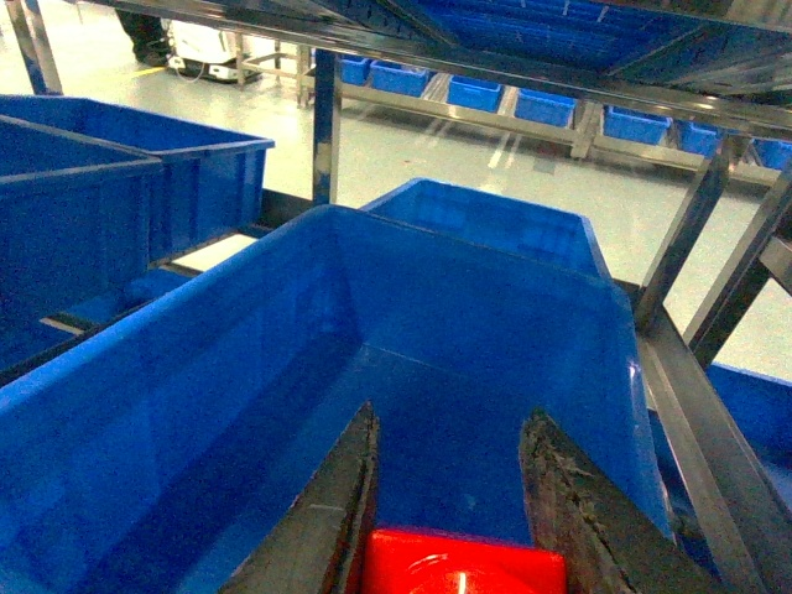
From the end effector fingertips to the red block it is 1.4 inches.
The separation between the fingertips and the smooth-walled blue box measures 16.3 inches.
